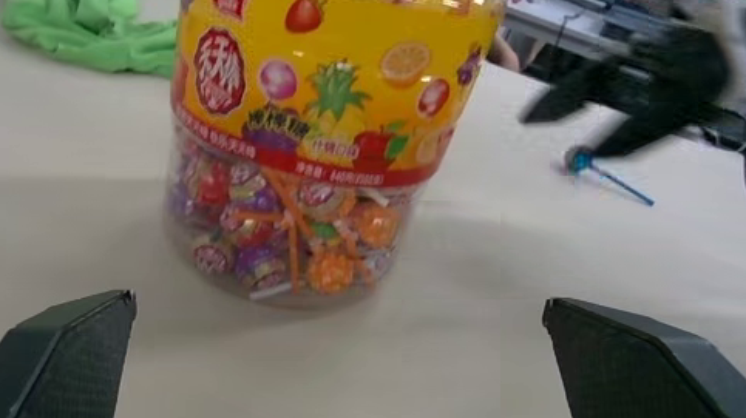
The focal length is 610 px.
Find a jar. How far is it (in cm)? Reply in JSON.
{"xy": [339, 23], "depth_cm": 21.4}
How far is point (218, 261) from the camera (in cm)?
30.3
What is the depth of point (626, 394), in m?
0.08
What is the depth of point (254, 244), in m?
0.29
